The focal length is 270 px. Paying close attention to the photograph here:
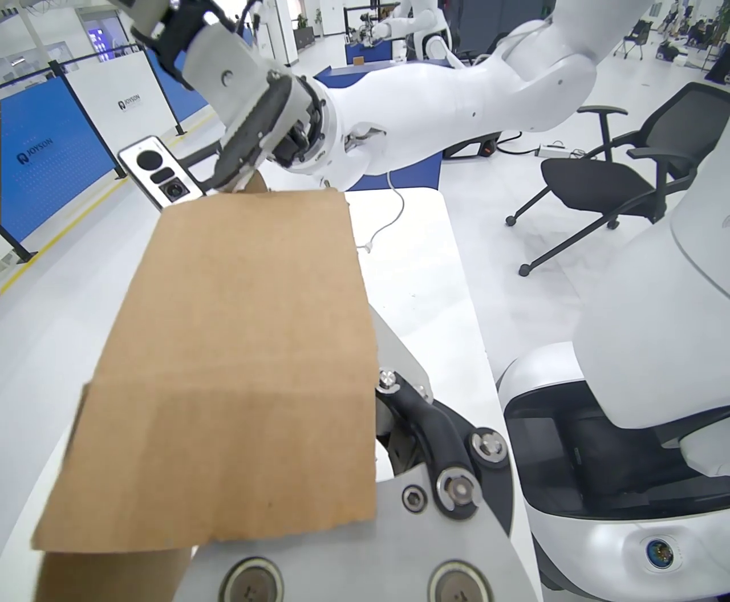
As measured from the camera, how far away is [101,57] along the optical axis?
8.179ft

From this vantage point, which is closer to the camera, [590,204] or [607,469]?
[607,469]

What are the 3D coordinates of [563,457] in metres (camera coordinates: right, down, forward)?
(0.522, 0.373, 0.651)

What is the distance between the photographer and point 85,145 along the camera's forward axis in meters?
2.436

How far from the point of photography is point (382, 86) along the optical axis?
264mm

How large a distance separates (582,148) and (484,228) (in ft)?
5.179

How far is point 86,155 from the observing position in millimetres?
2455

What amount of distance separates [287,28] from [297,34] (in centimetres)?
31.3

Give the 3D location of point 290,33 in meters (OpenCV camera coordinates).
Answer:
(-1.455, -6.153, 5.742)

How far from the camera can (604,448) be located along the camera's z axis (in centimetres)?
61.3

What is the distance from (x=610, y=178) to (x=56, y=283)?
3.258 metres

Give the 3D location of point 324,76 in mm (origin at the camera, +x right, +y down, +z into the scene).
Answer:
(-140, -1063, 1207)

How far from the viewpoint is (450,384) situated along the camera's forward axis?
354 millimetres

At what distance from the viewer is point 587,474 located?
0.605m

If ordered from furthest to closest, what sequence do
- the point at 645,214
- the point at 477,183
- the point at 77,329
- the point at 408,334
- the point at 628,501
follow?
the point at 477,183 → the point at 77,329 → the point at 645,214 → the point at 628,501 → the point at 408,334

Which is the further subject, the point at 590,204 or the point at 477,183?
the point at 477,183

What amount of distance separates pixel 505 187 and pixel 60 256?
11.144 ft

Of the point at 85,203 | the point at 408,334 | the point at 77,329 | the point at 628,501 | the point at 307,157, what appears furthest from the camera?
the point at 85,203

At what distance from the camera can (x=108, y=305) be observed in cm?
154.1

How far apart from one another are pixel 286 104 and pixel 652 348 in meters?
0.361

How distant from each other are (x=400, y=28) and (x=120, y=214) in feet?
8.506

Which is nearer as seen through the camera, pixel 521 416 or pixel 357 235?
pixel 357 235

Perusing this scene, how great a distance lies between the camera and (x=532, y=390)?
2.257 feet
